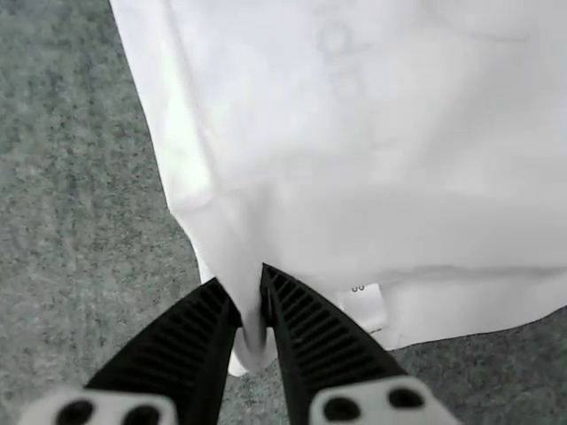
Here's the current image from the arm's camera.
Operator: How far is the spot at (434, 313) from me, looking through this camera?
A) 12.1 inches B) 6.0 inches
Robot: B
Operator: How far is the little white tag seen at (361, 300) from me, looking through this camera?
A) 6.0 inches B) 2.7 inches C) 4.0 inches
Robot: A
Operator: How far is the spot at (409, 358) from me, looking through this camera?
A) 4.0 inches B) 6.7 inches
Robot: B
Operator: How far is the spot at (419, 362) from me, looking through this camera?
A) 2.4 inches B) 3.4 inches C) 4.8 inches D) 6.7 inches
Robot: D
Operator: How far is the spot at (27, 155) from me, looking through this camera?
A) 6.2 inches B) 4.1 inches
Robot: A
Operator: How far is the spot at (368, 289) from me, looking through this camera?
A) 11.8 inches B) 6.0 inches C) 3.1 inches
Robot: B
